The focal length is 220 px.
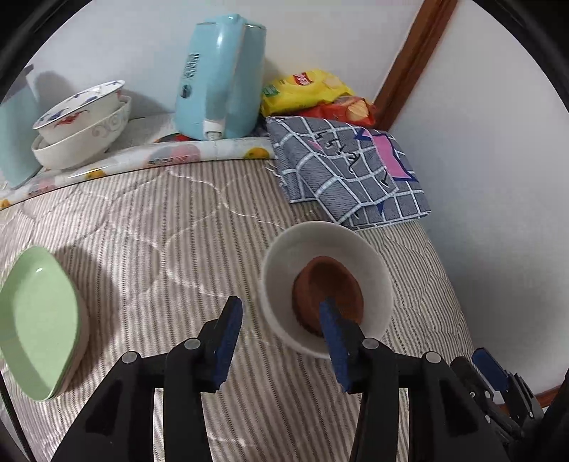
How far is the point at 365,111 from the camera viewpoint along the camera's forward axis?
0.309 meters

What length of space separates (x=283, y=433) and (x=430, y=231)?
1.681 ft

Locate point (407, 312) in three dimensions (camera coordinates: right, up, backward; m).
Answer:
(0.165, -0.085, -0.244)

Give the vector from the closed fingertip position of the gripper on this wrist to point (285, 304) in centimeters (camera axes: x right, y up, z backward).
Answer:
(0.4, -1.1, -4.0)

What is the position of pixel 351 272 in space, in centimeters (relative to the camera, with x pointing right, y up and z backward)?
(7.0, -2.5, -20.8)

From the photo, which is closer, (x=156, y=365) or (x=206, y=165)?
(x=156, y=365)

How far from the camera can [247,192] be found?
0.896ft

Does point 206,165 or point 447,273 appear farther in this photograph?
point 447,273

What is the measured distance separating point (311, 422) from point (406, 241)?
0.292m

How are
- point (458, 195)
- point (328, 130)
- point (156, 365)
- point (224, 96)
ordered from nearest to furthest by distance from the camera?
1. point (156, 365)
2. point (224, 96)
3. point (328, 130)
4. point (458, 195)

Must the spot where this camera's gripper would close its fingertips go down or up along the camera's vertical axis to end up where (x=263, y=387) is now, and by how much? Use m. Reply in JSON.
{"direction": "down", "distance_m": 0.088}

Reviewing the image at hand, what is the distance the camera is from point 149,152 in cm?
23.7

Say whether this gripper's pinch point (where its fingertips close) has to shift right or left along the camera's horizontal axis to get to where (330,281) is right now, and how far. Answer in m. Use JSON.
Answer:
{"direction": "right", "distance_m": 0.044}

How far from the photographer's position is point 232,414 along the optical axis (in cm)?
14.3

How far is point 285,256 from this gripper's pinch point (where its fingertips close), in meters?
0.061

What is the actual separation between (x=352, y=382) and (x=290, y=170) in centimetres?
25.5

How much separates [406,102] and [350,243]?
50.2cm

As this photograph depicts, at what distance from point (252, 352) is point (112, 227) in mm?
206

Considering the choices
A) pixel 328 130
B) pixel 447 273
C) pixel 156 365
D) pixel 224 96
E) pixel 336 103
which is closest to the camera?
pixel 156 365

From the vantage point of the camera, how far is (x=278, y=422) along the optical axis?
0.147 metres

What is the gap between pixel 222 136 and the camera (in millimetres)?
287

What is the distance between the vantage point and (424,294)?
270mm

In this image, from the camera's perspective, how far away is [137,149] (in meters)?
0.237

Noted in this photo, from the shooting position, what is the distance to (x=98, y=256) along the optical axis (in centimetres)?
17.7

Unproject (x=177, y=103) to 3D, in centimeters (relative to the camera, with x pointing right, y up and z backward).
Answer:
(-15.9, 22.2, -25.6)

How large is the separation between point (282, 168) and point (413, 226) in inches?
9.95
